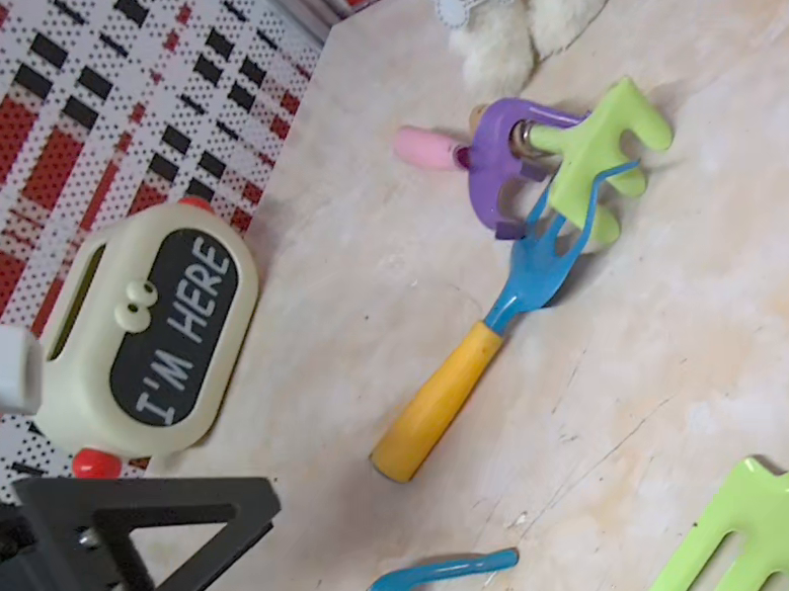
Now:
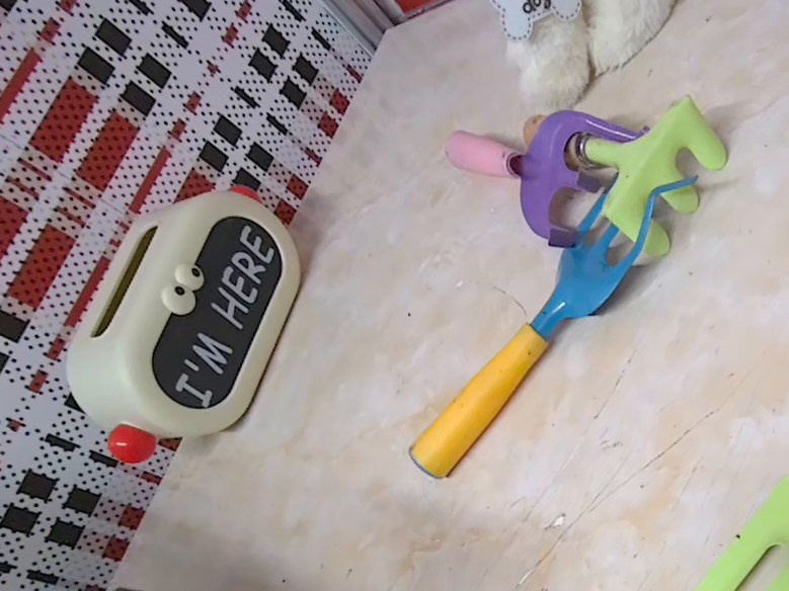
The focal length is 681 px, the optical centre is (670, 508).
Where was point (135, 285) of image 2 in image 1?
[87, 306]
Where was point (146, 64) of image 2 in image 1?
[86, 76]
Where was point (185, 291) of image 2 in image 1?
[139, 309]
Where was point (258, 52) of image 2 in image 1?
[202, 56]
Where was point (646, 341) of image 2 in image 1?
[600, 331]
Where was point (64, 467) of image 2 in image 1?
hidden
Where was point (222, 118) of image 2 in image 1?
[169, 128]
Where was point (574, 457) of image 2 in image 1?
[534, 454]
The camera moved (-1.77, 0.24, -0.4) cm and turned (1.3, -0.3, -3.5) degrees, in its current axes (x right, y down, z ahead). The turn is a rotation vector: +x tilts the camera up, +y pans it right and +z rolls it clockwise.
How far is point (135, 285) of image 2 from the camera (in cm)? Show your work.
In image 1: (87, 306)
Lens distortion: small, but non-square pixels can throw off triangulation
Estimated depth ≈ 53.3 cm
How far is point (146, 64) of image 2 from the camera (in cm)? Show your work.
In image 1: (86, 76)
Lens distortion: small, but non-square pixels can throw off triangulation
Estimated depth ≈ 63.6 cm
